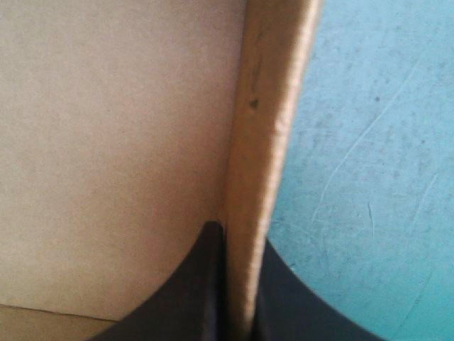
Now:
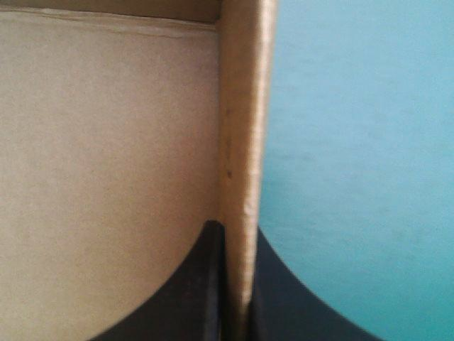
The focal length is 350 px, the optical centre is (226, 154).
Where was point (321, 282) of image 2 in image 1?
out of view
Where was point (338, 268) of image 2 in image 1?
out of view
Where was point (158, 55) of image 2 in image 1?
out of view
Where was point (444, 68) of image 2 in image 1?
out of view
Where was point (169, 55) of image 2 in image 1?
out of view
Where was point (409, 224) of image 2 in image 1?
out of view
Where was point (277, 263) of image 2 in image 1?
on the gripper
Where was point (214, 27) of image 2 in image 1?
out of view
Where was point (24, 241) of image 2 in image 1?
[348, 148]
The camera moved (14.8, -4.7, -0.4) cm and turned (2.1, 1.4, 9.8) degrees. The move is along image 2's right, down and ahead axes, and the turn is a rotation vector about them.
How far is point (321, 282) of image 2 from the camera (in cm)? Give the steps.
In image 1: out of view, so can't triangulate
Estimated depth ≈ 18.8 cm
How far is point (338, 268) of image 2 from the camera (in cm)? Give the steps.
In image 1: out of view, so can't triangulate
Estimated depth ≈ 18.9 cm
